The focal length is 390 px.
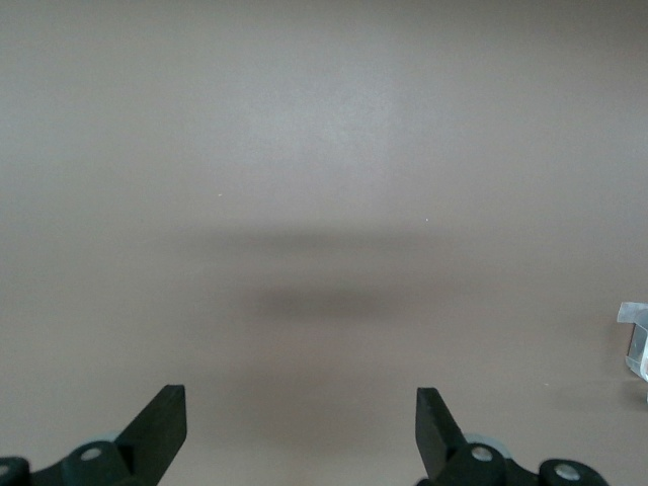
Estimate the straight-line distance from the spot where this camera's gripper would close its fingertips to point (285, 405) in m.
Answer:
0.451

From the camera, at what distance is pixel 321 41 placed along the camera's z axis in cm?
48.2

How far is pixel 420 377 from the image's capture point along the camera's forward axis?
0.570 metres

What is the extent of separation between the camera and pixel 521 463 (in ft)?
1.965

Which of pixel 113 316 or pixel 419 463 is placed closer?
pixel 113 316

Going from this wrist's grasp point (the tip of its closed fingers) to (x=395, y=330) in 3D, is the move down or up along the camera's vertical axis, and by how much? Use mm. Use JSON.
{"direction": "down", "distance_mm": 56}

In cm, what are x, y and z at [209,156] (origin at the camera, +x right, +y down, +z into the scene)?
(-15.3, -11.8, 50.8)

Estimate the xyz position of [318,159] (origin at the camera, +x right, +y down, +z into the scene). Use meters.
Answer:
(-0.011, -0.114, 0.510)

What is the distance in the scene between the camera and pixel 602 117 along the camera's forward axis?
502 mm

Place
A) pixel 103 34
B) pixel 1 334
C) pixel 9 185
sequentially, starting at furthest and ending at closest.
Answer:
pixel 1 334, pixel 9 185, pixel 103 34

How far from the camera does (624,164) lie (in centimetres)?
51.4

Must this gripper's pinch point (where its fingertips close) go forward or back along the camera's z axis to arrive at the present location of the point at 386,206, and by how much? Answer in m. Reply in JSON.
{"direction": "forward", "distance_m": 0.358}

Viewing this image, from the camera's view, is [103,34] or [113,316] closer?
[103,34]

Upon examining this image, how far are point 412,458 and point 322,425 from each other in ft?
0.489

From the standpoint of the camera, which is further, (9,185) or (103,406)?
(103,406)

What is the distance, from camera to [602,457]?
1.965 ft

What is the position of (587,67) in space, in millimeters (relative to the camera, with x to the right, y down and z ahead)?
(328, -227, 490)

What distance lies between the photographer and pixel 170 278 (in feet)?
1.768

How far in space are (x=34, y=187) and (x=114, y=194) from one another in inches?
4.15

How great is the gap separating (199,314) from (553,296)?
497 mm

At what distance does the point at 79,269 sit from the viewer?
0.536m

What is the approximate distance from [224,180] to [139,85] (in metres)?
0.156

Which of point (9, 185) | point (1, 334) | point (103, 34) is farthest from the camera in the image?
point (1, 334)

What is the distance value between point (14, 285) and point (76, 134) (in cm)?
23.0

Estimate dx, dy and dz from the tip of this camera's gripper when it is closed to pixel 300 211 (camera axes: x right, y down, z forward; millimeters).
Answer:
(-25, -110, 358)

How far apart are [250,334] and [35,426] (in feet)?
1.172

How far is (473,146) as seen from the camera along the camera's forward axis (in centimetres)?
50.8
